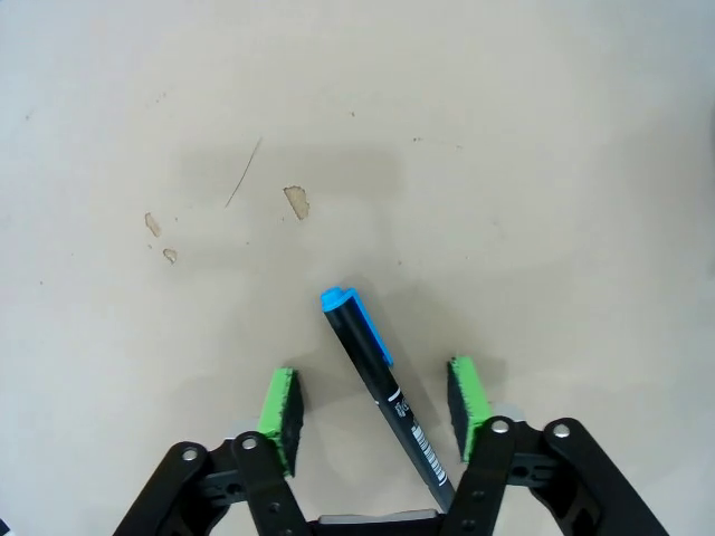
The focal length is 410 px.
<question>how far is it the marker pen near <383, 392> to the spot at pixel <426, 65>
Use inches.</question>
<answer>approx. 4.7 in</answer>
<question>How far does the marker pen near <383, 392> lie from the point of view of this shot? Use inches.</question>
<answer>approx. 5.7 in</answer>
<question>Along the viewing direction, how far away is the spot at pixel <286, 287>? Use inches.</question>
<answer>approx. 5.8 in</answer>
